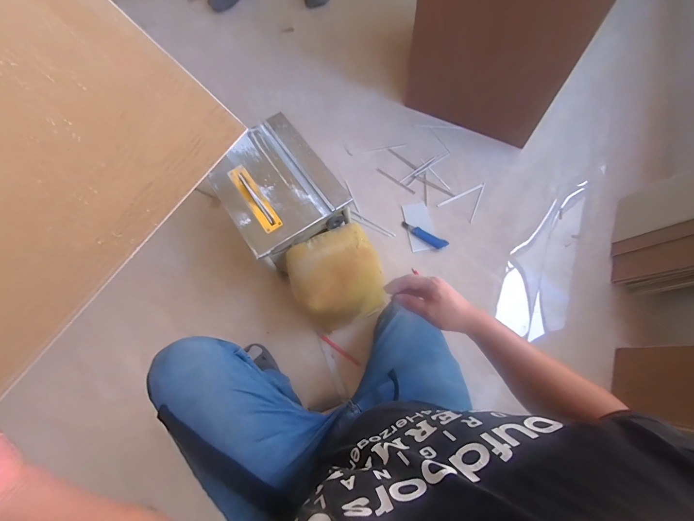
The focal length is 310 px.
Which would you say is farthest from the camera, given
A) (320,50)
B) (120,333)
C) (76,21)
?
(320,50)

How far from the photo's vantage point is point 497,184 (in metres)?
1.20

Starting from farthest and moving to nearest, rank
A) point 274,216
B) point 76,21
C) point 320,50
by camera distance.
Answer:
point 320,50 > point 274,216 > point 76,21

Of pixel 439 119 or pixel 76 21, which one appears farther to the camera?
pixel 439 119

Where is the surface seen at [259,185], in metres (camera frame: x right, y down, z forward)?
(-0.250, -0.211, 0.875)

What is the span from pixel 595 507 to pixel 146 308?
4.080 ft

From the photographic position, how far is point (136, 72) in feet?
0.65

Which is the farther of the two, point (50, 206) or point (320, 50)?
point (320, 50)

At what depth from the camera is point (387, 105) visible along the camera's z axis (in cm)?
135.0

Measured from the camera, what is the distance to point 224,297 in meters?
1.11

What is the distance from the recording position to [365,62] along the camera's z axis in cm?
138.0

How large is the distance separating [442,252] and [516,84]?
590mm

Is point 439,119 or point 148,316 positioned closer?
point 148,316

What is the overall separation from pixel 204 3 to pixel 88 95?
2169 millimetres

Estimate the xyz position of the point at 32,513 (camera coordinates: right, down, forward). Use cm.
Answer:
(-35.9, 28.8, 35.2)

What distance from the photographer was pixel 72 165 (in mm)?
215

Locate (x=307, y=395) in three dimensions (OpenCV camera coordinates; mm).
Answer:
(-119, 405, 927)

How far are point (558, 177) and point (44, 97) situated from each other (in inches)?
55.74

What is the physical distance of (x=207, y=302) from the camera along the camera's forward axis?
110.9 cm

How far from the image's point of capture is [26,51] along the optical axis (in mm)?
174

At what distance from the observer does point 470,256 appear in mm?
1069

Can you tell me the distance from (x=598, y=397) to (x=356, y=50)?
4.927ft

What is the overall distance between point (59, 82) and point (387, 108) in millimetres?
1330
